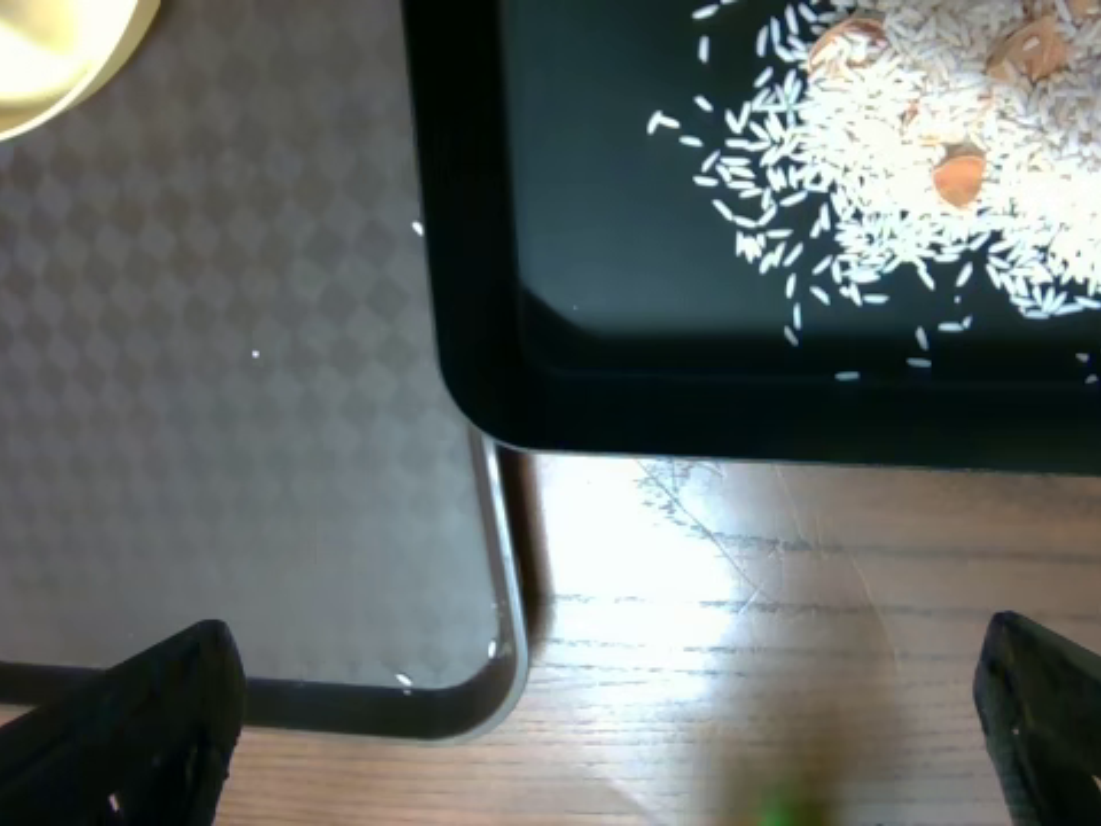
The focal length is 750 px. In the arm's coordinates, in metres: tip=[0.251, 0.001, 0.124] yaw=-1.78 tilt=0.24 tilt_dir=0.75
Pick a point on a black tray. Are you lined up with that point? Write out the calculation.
Black tray: at (613, 352)
Where the gripper would land: (683, 411)
Error right in the picture ≈ -0.023 m
Error up in the picture ≈ 0.012 m
Picture right, in the arm's axes = (cos(yaw), sin(yaw)) = (cos(-1.78), sin(-1.78)) = (-0.208, -0.978)
Picture up, in the arm's axes = (-sin(yaw), cos(yaw)) = (0.978, -0.208)
Move = error right × picture right + error up × picture up = -0.023 × (-0.208, -0.978) + 0.012 × (0.978, -0.208) = (0.017, 0.020) m
Target = tip + move = (0.251, 0.001) + (0.017, 0.020) = (0.268, 0.021) m
Length of the move = √(0.017² + 0.020²) = 0.026 m
Lined up (within 0.02 m)? 0.026 ≥ 0.02, so no
